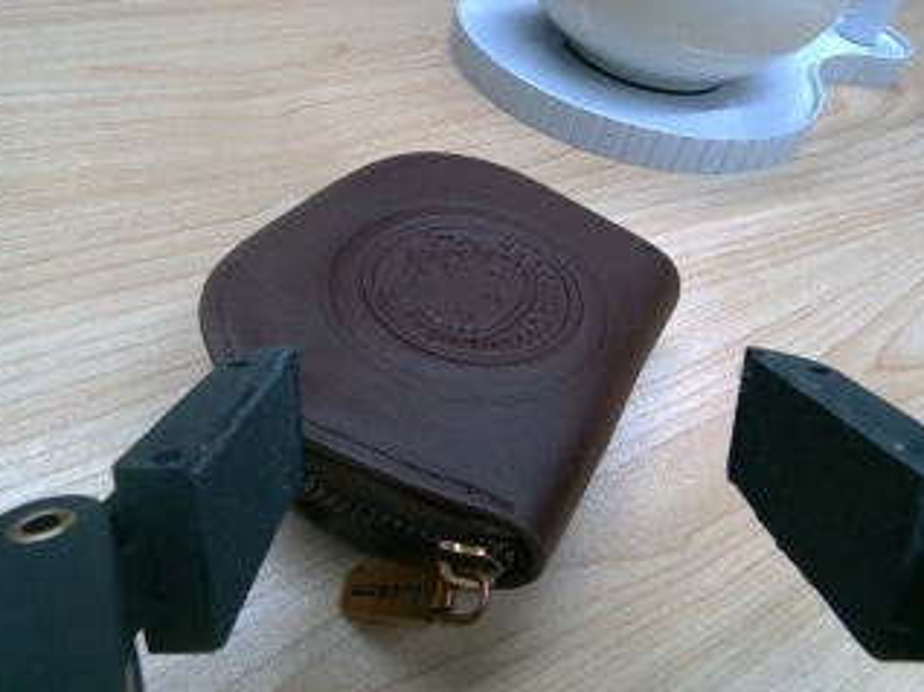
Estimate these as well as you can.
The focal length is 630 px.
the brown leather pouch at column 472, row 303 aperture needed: 8.6 cm
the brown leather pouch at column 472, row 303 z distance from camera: 13.6 cm
